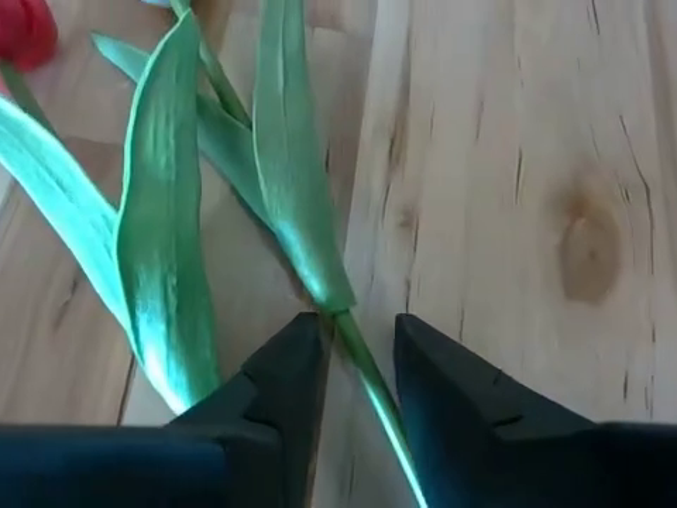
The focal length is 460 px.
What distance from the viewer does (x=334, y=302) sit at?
0.304ft

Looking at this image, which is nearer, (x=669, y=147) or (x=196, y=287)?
(x=196, y=287)

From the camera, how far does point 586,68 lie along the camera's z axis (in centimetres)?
11.6

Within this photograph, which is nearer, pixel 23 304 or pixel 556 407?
pixel 556 407

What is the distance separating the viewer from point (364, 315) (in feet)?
0.314

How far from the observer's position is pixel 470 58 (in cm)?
11.4

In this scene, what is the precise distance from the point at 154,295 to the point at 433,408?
5.4 cm

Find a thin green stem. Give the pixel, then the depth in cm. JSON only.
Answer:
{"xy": [368, 370], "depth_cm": 9.1}

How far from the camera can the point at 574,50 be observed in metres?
0.117

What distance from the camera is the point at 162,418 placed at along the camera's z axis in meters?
0.088

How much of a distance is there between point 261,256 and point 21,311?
0.050 m

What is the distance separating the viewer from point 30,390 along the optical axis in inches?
3.39

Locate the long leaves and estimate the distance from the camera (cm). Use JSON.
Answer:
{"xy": [162, 240], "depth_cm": 8.7}

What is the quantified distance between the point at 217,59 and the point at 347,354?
0.076 m

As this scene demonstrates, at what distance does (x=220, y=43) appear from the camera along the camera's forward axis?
0.111 m

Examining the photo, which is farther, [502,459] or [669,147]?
[669,147]

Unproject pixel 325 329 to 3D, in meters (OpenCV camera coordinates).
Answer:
(-0.003, 0.016, 0.094)

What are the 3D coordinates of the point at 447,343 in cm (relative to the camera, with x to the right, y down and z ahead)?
(2.1, 1.7, 8.7)
